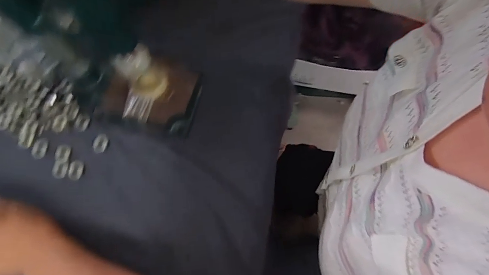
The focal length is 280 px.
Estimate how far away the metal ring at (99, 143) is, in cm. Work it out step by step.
Endpoints: (100, 133), (100, 153)
Actual span ~ 2.7 cm
Span in pixels = 153 - 133 = 20 px
Depth = focal length * actual span / span in pixels = 280 * 2.7 / 20 = 37.8 cm
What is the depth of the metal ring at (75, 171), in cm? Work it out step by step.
Endpoints: (75, 160), (75, 180)
Actual span ~ 2.7 cm
Span in pixels = 180 - 160 = 20 px
Depth = focal length * actual span / span in pixels = 280 * 2.7 / 20 = 37.8 cm
